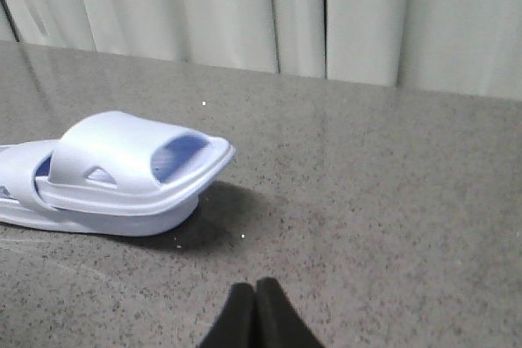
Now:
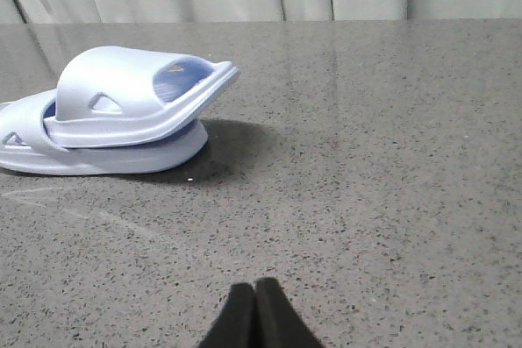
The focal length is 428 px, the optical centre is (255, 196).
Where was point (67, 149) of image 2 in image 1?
[56, 209]
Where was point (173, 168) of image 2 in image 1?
[163, 233]
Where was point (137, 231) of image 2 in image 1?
[123, 303]
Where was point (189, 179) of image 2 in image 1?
[178, 246]
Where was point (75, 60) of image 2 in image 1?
[75, 127]
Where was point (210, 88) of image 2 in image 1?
[207, 173]
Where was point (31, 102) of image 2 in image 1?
[23, 155]
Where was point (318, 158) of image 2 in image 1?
[306, 234]
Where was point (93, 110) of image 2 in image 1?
[87, 179]
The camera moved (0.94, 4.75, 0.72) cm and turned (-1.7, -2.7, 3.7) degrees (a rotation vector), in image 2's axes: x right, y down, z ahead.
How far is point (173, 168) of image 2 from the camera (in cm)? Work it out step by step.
Match in image 1: (163, 233)
Lens distortion: small
Without the rotation = (163, 233) rotated by (1.7, 2.7, -3.7) degrees = (186, 225)
Disparity in y = 225 - 168 = 57 px
Pixels from centre = 225 - 196 = 29 px
Depth = (focal length × move down - pixels from centre × move ahead) / disparity = (428 × 4.75 - 29 × 0.72) / 57 = (2033 - 20.88) / 57 = 2012.12 / 57 = 35.3 cm
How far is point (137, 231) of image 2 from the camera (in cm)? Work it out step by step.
Match in image 1: (123, 303)
Lens distortion: small
Without the rotation = (123, 303) rotated by (1.7, 2.7, -3.7) degrees = (152, 296)
Disparity in y = 296 - 231 = 65 px
Pixels from centre = 296 - 196 = 100 px
Depth = (focal length × move down - pixels from centre × move ahead) / disparity = (428 × 4.75 - 100 × 0.72) / 65 = (2033 - 72) / 65 = 1961 / 65 = 30.2 cm
